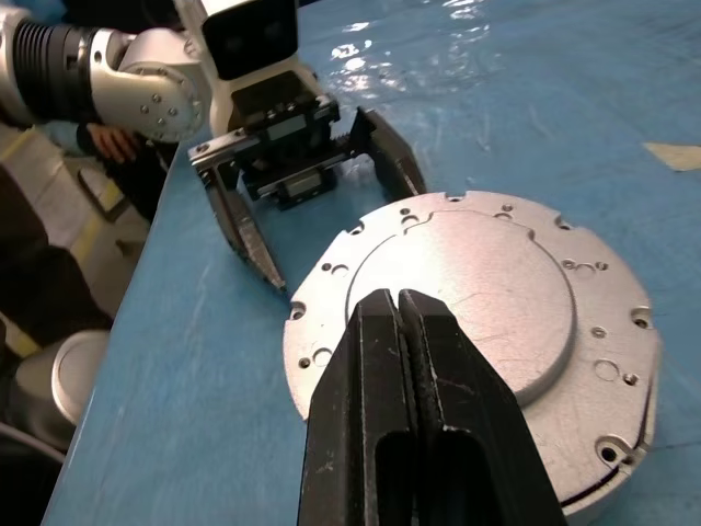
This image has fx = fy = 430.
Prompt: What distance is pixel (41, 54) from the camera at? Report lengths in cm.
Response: The camera's distance to pixel (41, 54) comes out to 24.6cm.

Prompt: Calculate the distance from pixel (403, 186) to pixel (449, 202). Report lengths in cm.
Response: The distance of pixel (403, 186) from pixel (449, 202) is about 6.8cm.

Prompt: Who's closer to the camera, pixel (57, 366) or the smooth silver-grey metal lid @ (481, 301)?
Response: Between pixel (57, 366) and the smooth silver-grey metal lid @ (481, 301), the one closer to the camera is the smooth silver-grey metal lid @ (481, 301).

